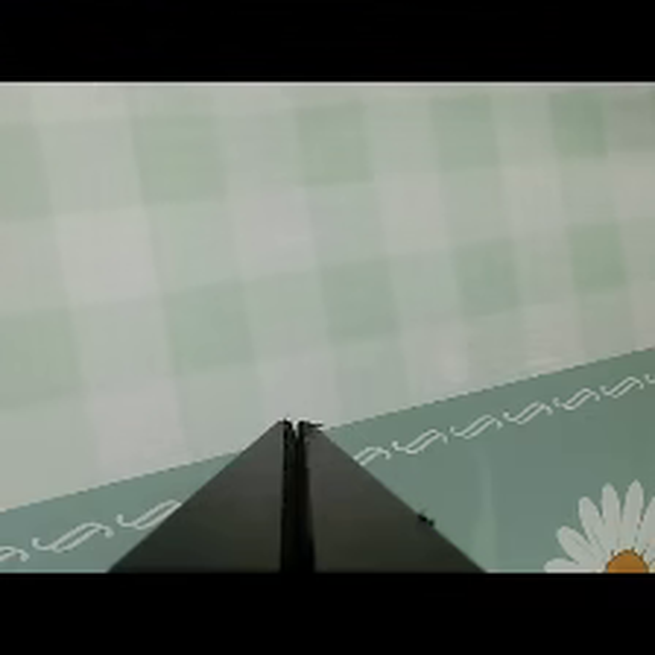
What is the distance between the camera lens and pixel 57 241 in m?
0.30

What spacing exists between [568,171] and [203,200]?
0.716 feet

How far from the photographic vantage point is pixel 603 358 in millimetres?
417

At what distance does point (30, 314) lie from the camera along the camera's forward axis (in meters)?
0.30

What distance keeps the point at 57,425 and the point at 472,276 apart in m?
0.22

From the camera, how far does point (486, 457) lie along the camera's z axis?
38.4 centimetres

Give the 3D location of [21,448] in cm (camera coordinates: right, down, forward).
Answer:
(-11.9, 4.6, 29.5)

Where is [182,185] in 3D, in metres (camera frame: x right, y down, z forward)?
(-0.056, -0.070, 0.321)

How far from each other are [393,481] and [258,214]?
0.15m

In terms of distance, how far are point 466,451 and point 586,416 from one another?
85mm

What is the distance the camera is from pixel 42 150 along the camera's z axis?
298mm

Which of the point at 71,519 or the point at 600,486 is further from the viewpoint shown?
the point at 600,486

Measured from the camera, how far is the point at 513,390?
392mm

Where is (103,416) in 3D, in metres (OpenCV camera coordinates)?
(-0.088, 0.034, 0.307)

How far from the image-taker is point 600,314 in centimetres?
41.6

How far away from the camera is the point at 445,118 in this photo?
0.37 meters

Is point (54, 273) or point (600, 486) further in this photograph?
point (600, 486)

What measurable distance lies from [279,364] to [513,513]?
0.532 ft

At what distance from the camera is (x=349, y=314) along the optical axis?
0.35 meters

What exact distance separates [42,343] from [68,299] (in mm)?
22
